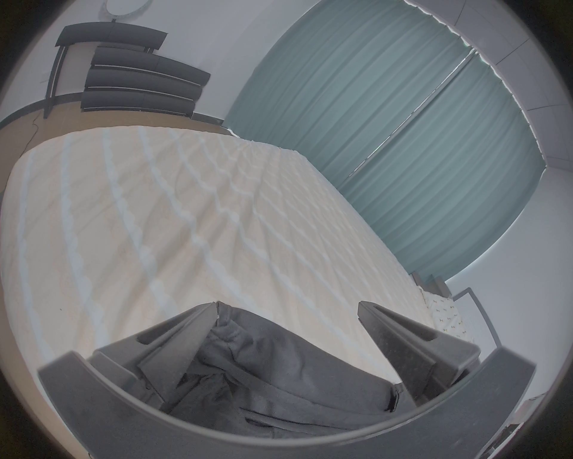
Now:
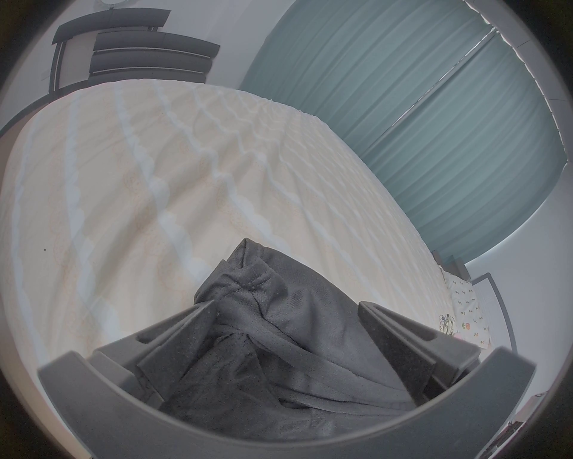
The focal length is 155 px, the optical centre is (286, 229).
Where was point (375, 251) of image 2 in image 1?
[341, 291]
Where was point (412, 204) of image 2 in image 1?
[389, 229]
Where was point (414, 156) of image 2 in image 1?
[389, 185]
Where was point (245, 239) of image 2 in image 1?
[218, 302]
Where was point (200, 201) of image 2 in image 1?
[182, 269]
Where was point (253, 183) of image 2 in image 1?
[226, 245]
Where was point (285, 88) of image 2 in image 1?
[269, 120]
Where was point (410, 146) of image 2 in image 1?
[385, 176]
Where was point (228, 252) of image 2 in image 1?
hidden
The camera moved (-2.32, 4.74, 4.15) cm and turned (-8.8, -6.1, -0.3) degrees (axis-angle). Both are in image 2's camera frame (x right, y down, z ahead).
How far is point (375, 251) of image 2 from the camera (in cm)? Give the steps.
Same point in image 1: (341, 291)
Lens distortion: too large to triangulate
Depth by eye ≈ 29.7 cm
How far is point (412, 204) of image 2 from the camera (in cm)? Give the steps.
Same point in image 1: (389, 229)
Lens distortion: too large to triangulate
Depth by eye ≈ 122.7 cm
